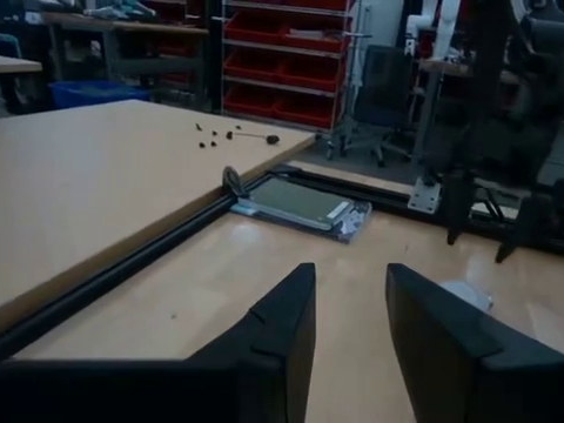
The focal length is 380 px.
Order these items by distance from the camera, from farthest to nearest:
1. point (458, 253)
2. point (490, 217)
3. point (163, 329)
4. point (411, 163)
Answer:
point (411, 163), point (490, 217), point (458, 253), point (163, 329)

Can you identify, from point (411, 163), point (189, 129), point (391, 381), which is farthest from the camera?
point (411, 163)

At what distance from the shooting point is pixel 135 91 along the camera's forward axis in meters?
2.997

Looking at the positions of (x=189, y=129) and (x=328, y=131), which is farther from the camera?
(x=328, y=131)

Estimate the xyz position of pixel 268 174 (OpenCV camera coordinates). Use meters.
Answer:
(-0.026, -0.075, 0.785)

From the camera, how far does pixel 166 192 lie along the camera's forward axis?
70.2 centimetres

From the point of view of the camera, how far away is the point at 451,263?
0.547 m

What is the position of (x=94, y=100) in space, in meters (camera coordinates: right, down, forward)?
(-1.253, -0.747, 2.673)

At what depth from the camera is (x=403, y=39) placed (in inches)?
133.31

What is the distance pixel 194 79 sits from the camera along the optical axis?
3.988 m

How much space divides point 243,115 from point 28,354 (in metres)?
3.598

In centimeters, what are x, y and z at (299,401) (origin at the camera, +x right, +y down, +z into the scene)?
(0.3, 3.7, 7.4)

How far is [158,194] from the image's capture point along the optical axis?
694mm

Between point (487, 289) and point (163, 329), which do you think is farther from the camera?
point (487, 289)

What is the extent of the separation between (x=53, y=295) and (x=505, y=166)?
0.505 metres

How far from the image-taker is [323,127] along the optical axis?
3.571 meters

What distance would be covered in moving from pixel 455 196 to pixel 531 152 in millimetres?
91

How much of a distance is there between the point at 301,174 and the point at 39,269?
0.483 metres

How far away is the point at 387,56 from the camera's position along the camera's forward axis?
3.382 metres

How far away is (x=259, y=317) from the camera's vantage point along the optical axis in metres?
0.072

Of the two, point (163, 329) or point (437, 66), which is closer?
point (163, 329)

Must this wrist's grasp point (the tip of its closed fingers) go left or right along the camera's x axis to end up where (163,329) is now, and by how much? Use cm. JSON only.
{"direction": "left", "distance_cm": 13.9}

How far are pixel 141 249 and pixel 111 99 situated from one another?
8.374 ft

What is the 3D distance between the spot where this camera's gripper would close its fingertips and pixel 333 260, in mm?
433

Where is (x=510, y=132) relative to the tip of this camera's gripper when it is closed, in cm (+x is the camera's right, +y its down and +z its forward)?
(21.2, -10.1, 25.7)

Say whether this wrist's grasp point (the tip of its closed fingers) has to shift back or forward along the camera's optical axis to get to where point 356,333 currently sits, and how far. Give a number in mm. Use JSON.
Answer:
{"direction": "forward", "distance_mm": 297}

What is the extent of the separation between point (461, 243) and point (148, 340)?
48.5 centimetres
